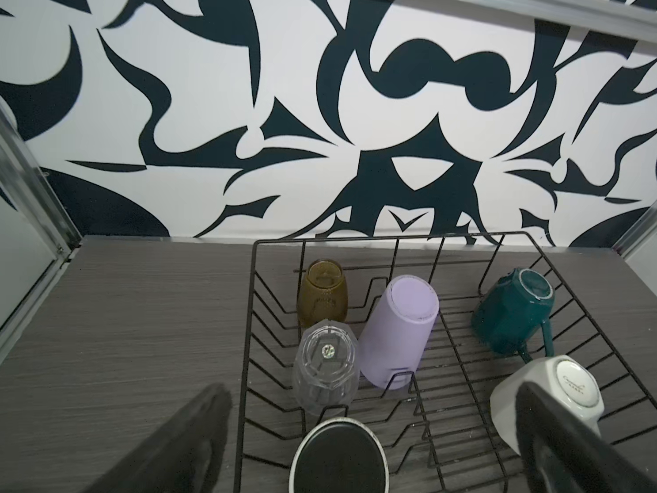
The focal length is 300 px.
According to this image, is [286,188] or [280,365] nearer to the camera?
[280,365]

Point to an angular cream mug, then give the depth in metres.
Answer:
(574, 381), 0.289 metres

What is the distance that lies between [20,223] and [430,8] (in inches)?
26.18

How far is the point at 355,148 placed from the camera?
1.614 ft

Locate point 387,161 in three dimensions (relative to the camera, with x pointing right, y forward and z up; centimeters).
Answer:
(10.7, 50.8, 14.2)

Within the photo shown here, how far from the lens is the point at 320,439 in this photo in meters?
0.26

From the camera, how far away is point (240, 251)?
55.6 cm

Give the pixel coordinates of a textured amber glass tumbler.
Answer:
(321, 295)

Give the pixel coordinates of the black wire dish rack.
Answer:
(452, 368)

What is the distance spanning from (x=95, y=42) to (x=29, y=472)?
1.450ft

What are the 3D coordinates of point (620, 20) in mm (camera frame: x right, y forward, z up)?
(390, 330, 284)

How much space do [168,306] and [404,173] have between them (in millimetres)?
430

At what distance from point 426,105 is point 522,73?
0.500ft

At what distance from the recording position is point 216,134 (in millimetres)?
471

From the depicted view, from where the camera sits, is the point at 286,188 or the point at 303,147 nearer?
the point at 303,147

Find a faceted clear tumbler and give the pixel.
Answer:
[324, 372]

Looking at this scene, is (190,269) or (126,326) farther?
(190,269)

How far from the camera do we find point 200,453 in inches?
3.42

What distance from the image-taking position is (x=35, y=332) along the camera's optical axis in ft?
1.46

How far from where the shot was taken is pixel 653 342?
48.2cm

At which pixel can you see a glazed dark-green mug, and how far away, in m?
(507,313), 0.383 m

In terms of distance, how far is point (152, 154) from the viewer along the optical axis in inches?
19.27

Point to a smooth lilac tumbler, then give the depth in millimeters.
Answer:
(396, 333), 318 millimeters
